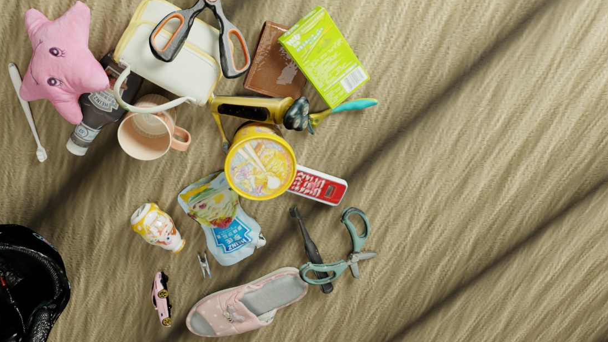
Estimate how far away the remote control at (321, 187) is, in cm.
95.3
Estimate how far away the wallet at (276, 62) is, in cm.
85.1
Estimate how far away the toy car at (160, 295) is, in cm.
103.0
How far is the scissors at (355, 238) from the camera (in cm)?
100.0
